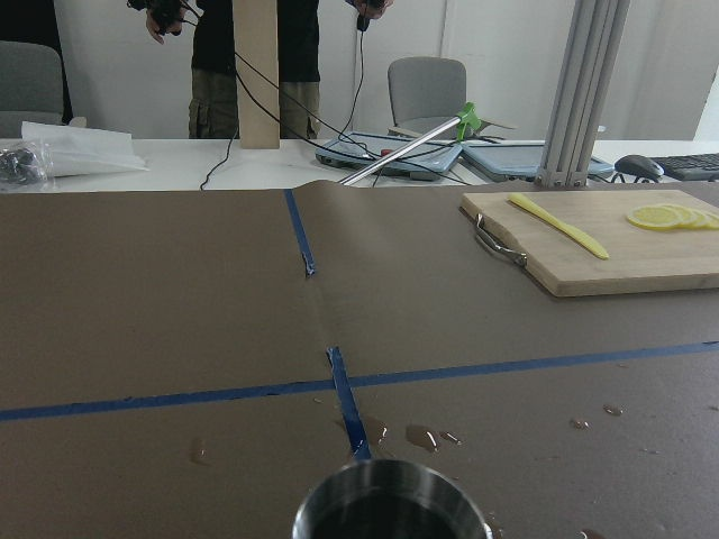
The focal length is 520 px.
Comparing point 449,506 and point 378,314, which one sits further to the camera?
point 378,314

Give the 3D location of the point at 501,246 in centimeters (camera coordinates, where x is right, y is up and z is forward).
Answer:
(15.2, 2.8, 56.1)

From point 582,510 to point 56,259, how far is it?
47.4 centimetres

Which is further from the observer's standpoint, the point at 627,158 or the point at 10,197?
the point at 627,158

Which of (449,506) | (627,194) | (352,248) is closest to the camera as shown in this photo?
(449,506)

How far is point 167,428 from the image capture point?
310mm

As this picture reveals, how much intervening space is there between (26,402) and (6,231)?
29.2 cm

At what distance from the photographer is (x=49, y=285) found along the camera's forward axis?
446mm

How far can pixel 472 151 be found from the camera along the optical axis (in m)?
1.227

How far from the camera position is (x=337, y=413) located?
1.077 feet

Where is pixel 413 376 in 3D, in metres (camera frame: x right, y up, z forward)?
(0.037, -0.073, 0.363)

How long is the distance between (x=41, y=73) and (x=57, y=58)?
0.278ft

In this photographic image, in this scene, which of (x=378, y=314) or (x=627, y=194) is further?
(x=627, y=194)

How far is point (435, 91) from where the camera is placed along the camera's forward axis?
225.7 cm

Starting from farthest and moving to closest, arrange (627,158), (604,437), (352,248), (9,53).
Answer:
(9,53), (627,158), (352,248), (604,437)

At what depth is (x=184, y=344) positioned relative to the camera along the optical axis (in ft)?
1.260

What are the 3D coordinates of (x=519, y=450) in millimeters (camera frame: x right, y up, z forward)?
(94, -105, 308)

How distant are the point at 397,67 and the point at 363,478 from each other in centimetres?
216.0

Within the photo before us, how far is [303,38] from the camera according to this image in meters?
1.511

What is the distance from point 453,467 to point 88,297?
32.3 cm

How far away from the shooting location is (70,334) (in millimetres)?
388

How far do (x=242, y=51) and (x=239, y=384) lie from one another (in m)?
0.998

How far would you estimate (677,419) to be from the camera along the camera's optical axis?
33.9cm
